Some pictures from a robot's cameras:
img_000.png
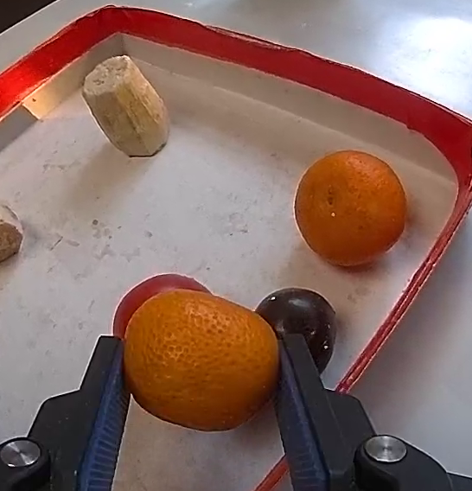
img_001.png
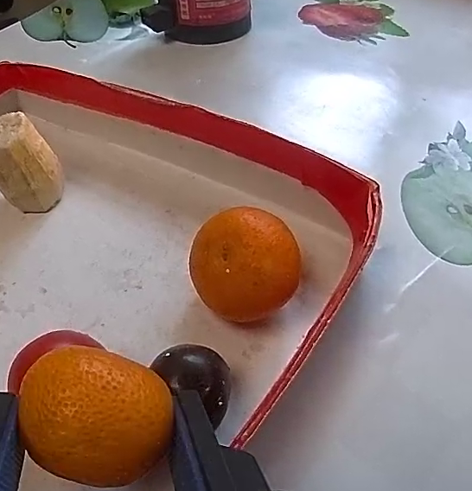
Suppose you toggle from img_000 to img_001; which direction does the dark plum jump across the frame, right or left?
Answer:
Left.
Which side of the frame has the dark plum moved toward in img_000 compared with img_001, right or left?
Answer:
Right.
